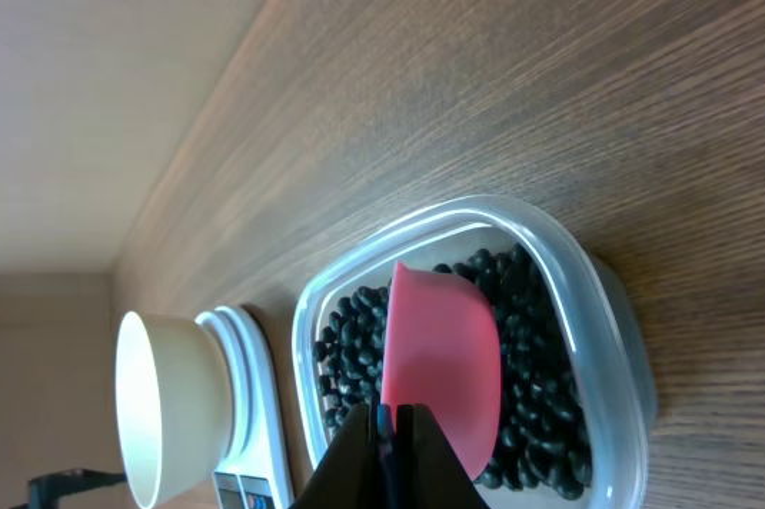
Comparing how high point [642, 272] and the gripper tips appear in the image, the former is higher.
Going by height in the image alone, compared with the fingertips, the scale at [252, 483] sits lower.
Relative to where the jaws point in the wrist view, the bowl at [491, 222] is 0.8 inches up.
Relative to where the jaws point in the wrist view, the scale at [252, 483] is 11.2 inches down.
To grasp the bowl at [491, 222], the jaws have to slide right.
